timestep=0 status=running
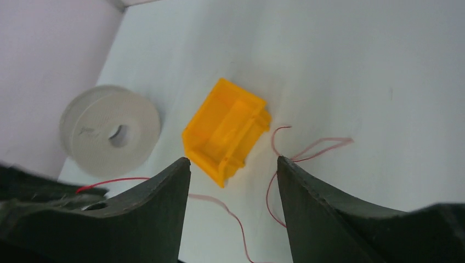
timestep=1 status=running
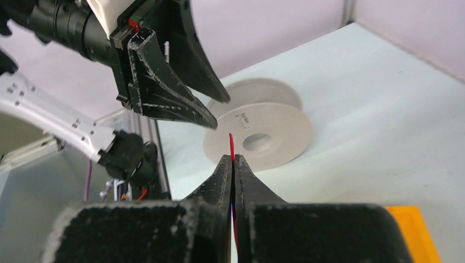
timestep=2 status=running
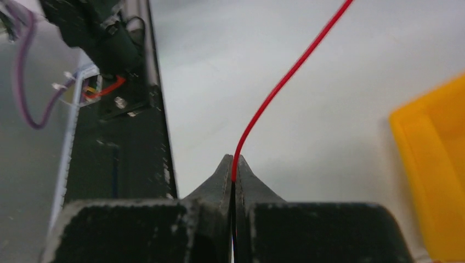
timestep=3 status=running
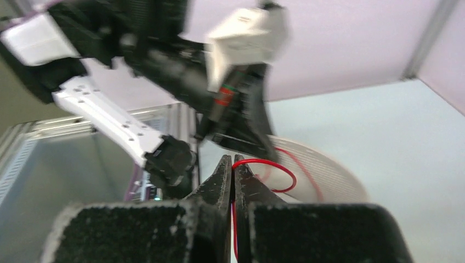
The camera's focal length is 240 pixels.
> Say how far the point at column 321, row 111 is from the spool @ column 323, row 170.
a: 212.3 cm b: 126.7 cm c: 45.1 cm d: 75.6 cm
c
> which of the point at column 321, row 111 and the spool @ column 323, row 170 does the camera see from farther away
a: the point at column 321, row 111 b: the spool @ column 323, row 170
a
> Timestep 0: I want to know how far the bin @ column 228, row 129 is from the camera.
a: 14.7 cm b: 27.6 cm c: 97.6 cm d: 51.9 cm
d
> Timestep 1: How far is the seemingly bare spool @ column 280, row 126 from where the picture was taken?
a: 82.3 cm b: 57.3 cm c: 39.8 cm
c
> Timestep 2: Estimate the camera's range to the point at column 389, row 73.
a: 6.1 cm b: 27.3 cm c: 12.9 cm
b
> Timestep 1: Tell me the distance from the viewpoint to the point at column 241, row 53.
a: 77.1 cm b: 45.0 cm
a
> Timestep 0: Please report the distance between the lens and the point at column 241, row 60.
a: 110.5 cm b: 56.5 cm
b
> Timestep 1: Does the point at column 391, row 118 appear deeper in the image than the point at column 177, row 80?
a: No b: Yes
b
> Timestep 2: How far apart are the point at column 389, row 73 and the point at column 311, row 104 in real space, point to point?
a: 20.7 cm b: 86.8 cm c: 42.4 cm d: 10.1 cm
d
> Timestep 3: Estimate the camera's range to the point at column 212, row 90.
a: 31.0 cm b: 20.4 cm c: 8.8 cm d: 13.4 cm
b
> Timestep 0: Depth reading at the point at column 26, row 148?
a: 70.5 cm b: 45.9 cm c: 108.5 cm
a
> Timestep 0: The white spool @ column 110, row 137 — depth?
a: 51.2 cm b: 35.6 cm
a
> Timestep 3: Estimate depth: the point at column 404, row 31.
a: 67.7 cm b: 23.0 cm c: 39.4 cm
a
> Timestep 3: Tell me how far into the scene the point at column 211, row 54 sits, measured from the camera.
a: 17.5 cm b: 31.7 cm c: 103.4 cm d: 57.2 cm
a
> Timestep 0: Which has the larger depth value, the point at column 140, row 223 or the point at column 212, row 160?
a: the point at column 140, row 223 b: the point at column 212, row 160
b
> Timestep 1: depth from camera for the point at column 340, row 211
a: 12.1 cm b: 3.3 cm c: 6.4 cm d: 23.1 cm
b
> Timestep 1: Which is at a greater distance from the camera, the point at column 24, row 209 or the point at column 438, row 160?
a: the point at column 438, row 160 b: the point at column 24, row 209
b
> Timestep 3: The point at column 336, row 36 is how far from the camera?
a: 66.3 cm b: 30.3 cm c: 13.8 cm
a
